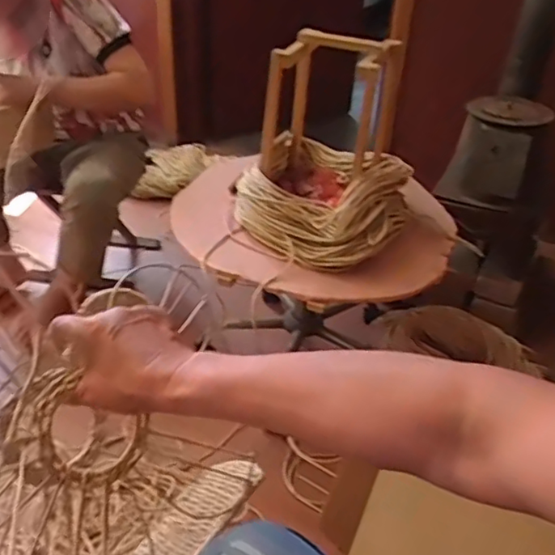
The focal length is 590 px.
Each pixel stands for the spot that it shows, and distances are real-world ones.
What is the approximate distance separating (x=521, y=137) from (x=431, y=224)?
1.077ft

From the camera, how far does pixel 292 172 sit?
1208mm

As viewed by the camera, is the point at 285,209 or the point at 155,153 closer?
the point at 285,209

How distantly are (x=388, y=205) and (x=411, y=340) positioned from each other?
1.056 feet

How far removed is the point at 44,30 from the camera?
123.9 centimetres

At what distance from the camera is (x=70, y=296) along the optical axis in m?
1.420

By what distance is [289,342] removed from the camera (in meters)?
1.345

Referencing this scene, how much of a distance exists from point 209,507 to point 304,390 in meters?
0.263

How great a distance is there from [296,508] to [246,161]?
0.677m

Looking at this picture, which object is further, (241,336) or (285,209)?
(241,336)

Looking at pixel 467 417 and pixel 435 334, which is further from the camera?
pixel 435 334

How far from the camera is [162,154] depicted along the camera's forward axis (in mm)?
2055

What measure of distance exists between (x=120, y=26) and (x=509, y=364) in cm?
112.2

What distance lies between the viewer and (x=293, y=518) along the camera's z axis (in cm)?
107.8

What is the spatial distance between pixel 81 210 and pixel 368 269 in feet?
1.898

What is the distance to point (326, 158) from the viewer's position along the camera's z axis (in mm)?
1235

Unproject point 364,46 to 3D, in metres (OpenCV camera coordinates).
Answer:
(0.141, -0.374, 0.952)

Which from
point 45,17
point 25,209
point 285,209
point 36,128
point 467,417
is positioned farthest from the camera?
point 25,209

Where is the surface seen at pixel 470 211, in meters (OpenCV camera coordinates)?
(0.450, -0.154, 1.373)

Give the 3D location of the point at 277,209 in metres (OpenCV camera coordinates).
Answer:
(0.001, -0.118, 1.031)

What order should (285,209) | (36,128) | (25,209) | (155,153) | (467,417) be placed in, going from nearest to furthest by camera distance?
(467,417)
(285,209)
(36,128)
(25,209)
(155,153)

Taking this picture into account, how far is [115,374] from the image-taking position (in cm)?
48.9

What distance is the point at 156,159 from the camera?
2.068 meters
